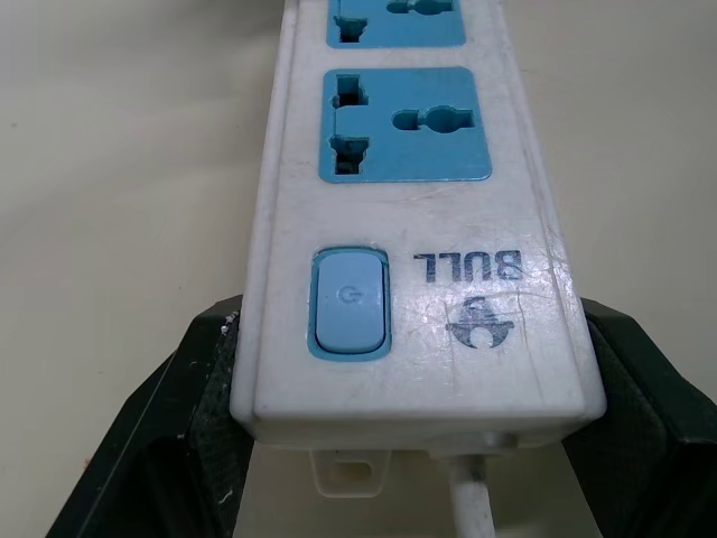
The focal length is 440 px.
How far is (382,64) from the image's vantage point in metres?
0.10

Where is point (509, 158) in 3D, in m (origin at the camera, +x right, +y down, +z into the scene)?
(0.028, -0.021, 0.083)

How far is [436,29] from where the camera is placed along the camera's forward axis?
10.1cm

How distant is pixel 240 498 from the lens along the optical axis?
73 mm

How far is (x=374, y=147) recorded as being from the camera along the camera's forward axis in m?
0.09

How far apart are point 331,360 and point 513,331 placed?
2.8cm

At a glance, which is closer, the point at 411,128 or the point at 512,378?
the point at 512,378

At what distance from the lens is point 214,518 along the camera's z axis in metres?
0.06

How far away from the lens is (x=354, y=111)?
9.2 centimetres

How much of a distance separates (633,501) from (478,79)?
8.2 centimetres

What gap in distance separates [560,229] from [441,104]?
3.5 cm

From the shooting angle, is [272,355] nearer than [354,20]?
Yes

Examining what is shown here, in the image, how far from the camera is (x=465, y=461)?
0.235ft

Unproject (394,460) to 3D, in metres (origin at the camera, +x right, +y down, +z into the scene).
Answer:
(0.007, 0.037, 0.085)

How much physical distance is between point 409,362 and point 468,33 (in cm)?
7.9

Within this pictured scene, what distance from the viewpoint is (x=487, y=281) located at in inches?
2.81

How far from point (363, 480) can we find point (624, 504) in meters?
0.04

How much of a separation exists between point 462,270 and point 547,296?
1.4 cm

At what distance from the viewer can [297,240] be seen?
0.08m

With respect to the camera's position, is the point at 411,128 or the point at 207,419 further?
the point at 411,128

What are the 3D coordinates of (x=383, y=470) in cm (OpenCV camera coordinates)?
(0.5, 3.6, 7.9)
